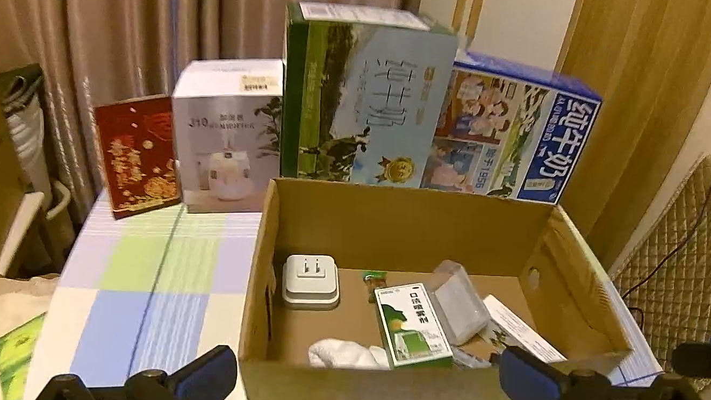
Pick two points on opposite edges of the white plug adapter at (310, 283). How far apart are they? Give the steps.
Physical span: about 6.2 cm
Opposite edges: (310, 255), (310, 308)
Apparent span = 308 - 255 = 53 px
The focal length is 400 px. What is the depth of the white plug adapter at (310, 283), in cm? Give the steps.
Distance from the camera = focal length * physical span / apparent span = 400 * 6.2 / 53 = 46.8 cm
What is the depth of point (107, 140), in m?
0.414
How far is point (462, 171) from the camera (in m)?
0.613
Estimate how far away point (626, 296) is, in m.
0.905
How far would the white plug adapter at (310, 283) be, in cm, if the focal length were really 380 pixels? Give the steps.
Distance from the camera = focal length * physical span / apparent span = 380 * 6.2 / 53 = 44.5 cm
